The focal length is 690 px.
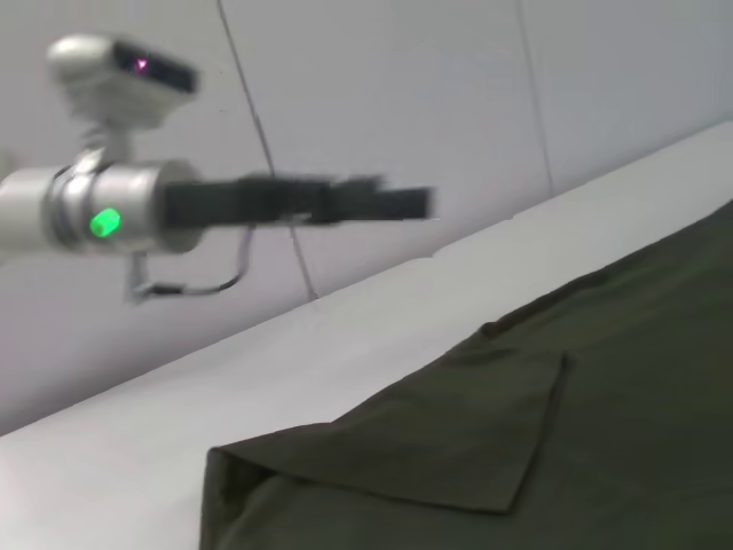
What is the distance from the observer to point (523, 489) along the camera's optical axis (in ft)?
1.355

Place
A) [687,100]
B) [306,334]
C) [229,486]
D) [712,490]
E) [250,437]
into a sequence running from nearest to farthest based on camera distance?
[712,490], [229,486], [250,437], [306,334], [687,100]

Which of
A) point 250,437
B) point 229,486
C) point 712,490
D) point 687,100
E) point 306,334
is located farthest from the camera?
point 687,100

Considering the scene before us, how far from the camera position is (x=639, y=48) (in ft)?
3.287

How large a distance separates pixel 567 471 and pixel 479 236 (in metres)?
0.537

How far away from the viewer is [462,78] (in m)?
0.909

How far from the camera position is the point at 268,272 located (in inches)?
33.90

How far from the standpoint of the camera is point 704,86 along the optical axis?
1.063 m

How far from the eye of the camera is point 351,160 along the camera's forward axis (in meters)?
0.873

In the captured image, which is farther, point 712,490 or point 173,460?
point 173,460

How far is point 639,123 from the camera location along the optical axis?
3.408 feet

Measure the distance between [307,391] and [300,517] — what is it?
19.3 centimetres

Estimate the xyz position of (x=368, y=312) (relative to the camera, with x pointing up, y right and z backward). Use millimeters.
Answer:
(-40, -6, -781)

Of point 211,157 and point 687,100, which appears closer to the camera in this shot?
point 211,157

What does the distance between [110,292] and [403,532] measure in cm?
51.6

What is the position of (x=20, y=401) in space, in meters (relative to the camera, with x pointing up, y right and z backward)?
(-0.139, -0.396, -0.784)

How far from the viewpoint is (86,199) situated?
1.326 ft

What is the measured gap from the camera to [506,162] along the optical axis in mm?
967

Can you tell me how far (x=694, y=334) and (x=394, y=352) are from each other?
0.852 ft

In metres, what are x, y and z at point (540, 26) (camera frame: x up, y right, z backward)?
(0.335, 0.223, -0.936)

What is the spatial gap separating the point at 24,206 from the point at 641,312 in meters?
0.467

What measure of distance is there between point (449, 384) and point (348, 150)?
0.408 meters

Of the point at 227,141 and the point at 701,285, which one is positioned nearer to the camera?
the point at 701,285
